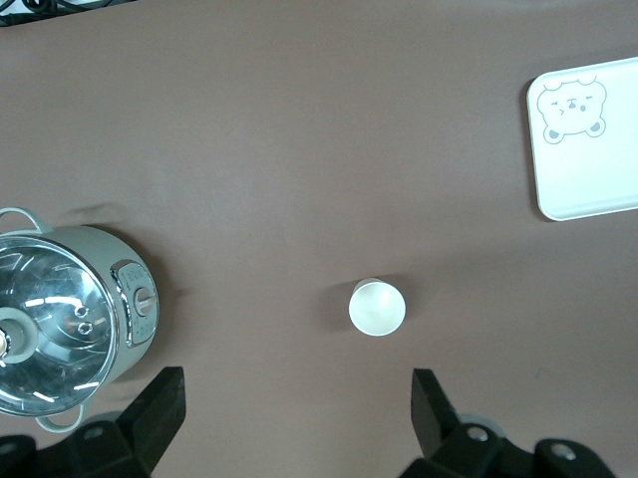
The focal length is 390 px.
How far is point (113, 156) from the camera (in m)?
0.601
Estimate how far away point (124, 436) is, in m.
0.109
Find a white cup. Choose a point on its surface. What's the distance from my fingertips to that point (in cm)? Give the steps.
Where the fingertips would meet: at (297, 389), depth ≈ 16.4 cm
White cup: at (377, 306), depth ≈ 55.5 cm
Forward = object depth - fingertip depth = 55.5 - 16.4 = 39.1 cm
Right of the fingertips ≈ 8.9 cm
Down from the fingertips ≈ 2.8 cm
Straight-line distance = sqrt(forward^2 + right^2 + down^2) = sqrt(39.1^2 + 8.9^2 + 2.8^2) = 40.2 cm
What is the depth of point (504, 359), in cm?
62.0
